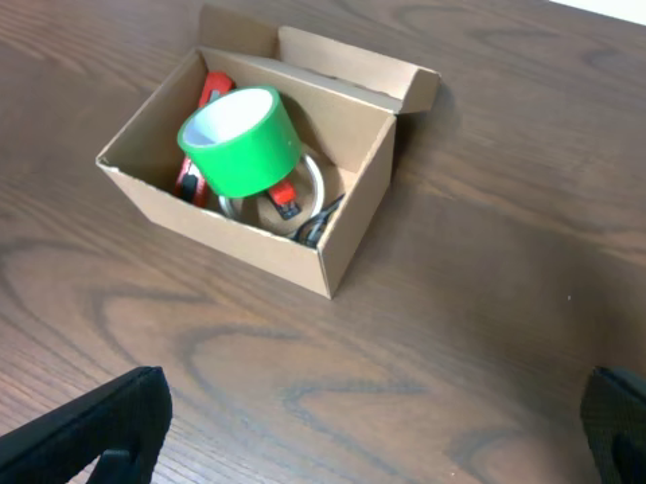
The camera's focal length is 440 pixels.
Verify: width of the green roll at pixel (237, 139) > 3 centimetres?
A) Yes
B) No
A)

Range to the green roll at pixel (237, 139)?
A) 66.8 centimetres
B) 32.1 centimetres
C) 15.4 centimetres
B)

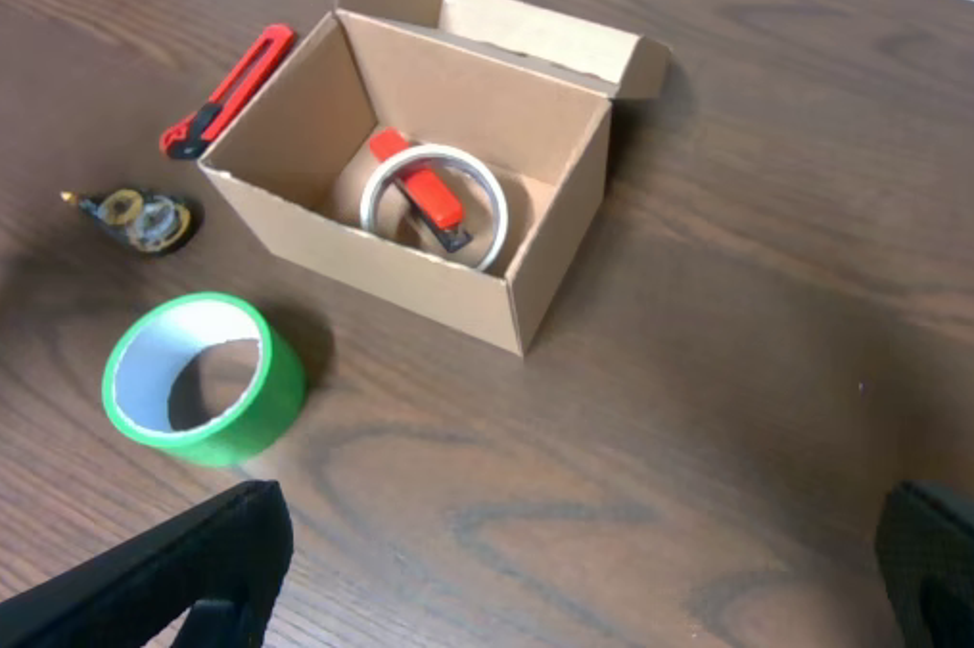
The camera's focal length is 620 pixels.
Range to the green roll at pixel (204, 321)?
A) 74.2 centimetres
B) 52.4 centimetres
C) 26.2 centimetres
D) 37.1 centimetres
D)

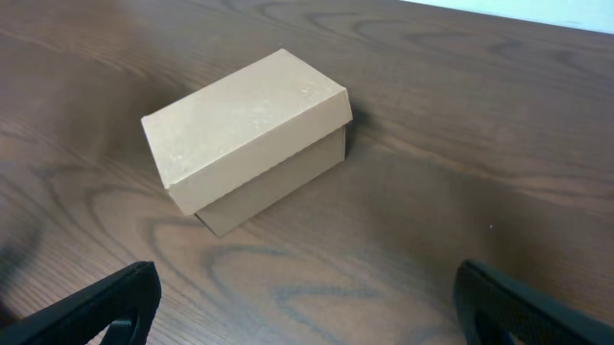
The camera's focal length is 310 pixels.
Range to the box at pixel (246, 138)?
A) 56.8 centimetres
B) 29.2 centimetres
B)

